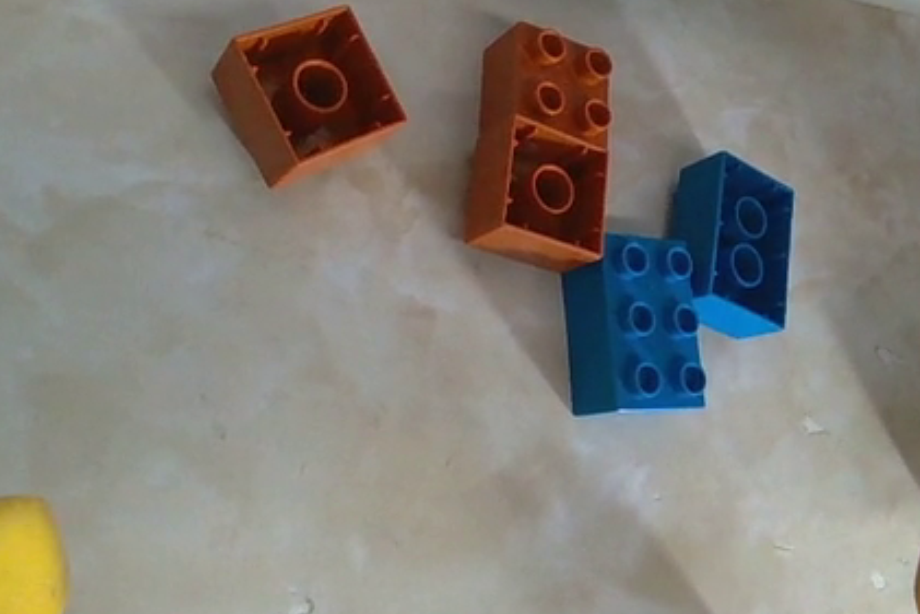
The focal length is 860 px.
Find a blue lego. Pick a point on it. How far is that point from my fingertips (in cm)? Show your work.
Where the fingertips would meet: at (491, 548), depth ≈ 9.4 cm
Blue lego: at (733, 215), depth ≈ 25.8 cm
Ahead = object depth - fingertip depth = 25.8 - 9.4 = 16.4 cm
Right of the fingertips ≈ 7.4 cm
Down from the fingertips ≈ -4.0 cm
Distance = √(ahead² + right² + down²) = √(16.4² + 7.4² + (-4.0)²) = 18.4 cm
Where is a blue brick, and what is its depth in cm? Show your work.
Pixel: (632, 315)
Opposite edges: (626, 237), (639, 409)
Apparent size = √((639 - 626)² + (409 - 237)²) = 172 px
True size ≈ 4.5 cm
Distance = focal length · true size / apparent size = 860 · 4.5 / 172 = 22.5 cm
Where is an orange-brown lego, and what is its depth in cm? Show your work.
Pixel: (311, 101)
Opposite edges: (235, 126), (374, 57)
Apparent size = √((374 - 235)² + (126 - 57)²) = 155 px
True size ≈ 3.6 cm
Distance = focal length · true size / apparent size = 860 · 3.6 / 155 = 20.0 cm
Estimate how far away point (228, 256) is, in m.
0.198
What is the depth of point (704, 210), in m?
0.257
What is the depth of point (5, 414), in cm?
16.7
